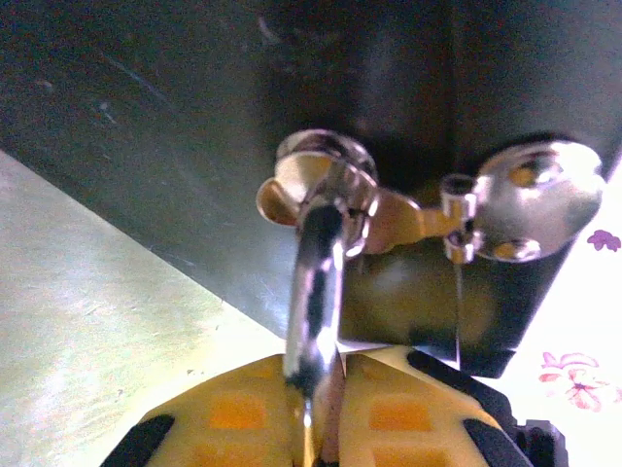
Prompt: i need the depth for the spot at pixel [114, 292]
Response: Close to 8.5cm.

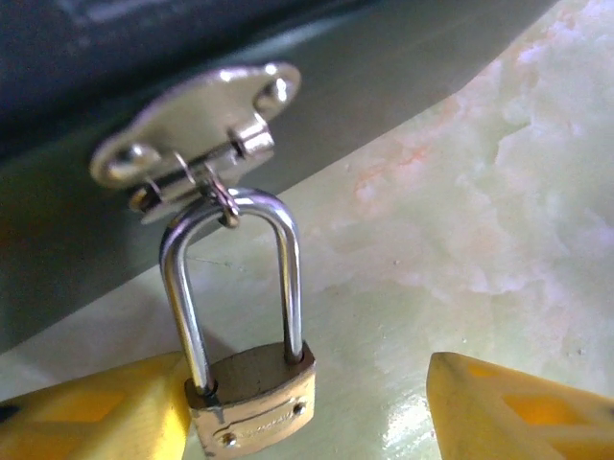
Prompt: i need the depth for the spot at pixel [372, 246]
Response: Close to 12.4cm.

